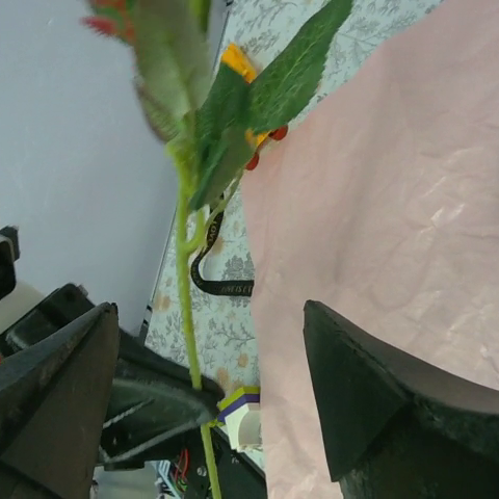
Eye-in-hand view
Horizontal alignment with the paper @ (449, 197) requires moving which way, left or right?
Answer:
right
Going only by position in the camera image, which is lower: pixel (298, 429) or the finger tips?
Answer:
pixel (298, 429)
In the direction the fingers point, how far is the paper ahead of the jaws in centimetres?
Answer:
20.5
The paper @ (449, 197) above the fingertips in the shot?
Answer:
yes
